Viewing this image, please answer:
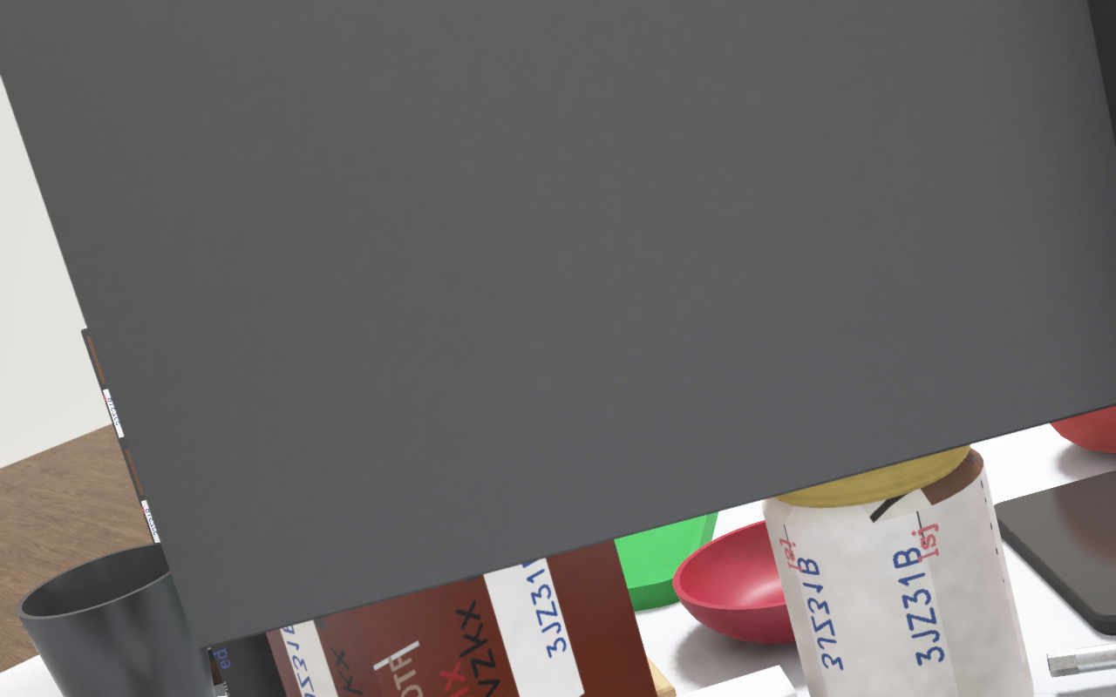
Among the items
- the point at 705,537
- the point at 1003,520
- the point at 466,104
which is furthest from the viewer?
the point at 705,537

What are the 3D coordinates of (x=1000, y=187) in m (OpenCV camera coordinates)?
(0.111, -0.040, 0.414)

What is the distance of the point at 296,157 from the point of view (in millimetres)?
407

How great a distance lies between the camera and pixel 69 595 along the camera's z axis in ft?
2.582

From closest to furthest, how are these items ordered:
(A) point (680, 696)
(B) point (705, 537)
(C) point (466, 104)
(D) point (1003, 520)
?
(C) point (466, 104) < (A) point (680, 696) < (D) point (1003, 520) < (B) point (705, 537)

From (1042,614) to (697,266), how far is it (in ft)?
1.025

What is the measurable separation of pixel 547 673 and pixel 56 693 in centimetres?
45.6

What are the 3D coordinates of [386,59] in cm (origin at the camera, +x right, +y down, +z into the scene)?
(-4.2, -7.0, 40.2)

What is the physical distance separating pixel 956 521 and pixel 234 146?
0.908ft

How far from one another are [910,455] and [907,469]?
11.9 cm

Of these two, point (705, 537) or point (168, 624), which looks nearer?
point (168, 624)

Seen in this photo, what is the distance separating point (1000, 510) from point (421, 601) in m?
0.359

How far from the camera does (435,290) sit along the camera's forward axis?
41.5 centimetres

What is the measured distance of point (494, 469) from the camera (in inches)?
16.76

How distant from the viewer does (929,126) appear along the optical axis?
1.345ft

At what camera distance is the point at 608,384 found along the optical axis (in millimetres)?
422

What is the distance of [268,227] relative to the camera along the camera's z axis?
0.411 meters

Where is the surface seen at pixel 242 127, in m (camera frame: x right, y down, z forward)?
(-0.077, -0.054, 0.405)

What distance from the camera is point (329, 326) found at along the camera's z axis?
416 millimetres

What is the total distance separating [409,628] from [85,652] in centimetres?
30.5

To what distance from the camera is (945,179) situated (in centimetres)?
41.3

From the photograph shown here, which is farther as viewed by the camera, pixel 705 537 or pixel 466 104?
pixel 705 537

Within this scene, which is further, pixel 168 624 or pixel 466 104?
pixel 168 624
